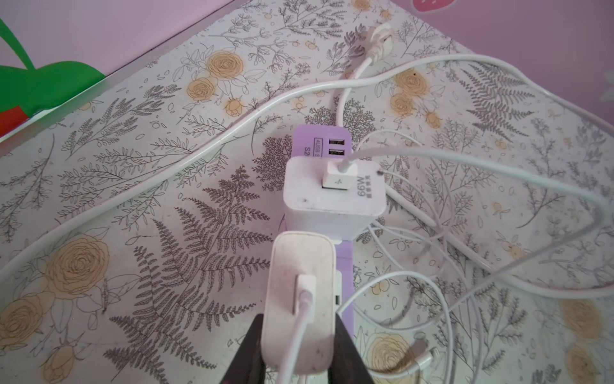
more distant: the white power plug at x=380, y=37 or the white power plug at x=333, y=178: white power plug at x=380, y=37
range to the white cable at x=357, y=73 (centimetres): 23
